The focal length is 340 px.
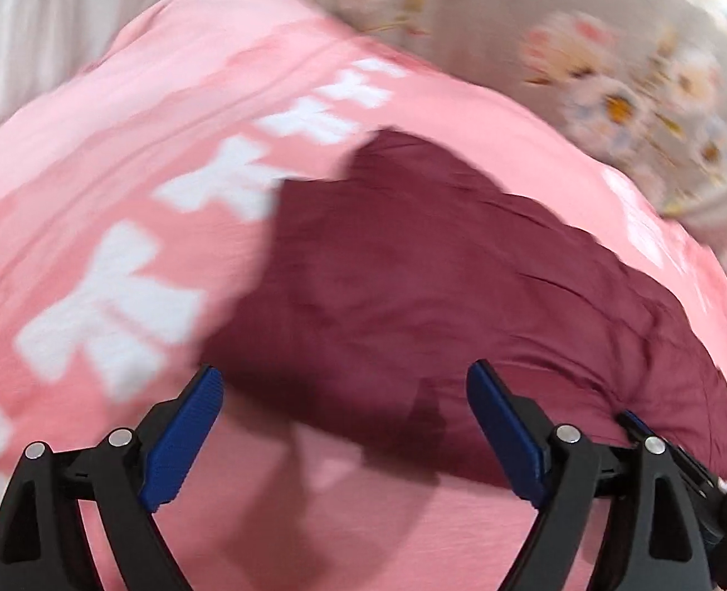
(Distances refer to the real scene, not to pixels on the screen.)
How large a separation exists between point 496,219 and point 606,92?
1.810 feet

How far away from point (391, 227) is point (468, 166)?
0.138 meters

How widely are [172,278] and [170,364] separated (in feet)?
0.191

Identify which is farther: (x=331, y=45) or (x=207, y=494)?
(x=331, y=45)

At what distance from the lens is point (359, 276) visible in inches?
7.14

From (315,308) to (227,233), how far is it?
0.333 ft

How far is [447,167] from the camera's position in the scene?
0.930 feet

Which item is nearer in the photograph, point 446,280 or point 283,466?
point 283,466

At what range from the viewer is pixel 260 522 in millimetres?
125

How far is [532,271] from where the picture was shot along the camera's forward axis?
9.31 inches

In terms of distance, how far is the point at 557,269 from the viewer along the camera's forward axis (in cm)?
24.7

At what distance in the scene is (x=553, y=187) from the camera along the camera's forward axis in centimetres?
45.7

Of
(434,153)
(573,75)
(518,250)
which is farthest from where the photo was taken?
(573,75)

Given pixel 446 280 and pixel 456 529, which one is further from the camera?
pixel 446 280

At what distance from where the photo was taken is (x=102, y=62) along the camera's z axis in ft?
1.071

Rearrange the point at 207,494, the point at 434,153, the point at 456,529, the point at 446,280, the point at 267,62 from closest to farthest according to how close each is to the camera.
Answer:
the point at 207,494 → the point at 456,529 → the point at 446,280 → the point at 434,153 → the point at 267,62

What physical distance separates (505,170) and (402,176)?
272mm

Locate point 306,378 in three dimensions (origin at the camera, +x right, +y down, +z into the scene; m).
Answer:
(-0.026, 0.038, 0.153)

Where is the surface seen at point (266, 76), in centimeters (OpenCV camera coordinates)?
(-13.3, -30.6, 39.5)

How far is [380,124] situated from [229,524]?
0.458m

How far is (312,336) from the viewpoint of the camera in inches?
6.29

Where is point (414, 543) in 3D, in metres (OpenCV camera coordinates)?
(0.027, 0.124, 0.138)

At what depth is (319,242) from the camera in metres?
0.192
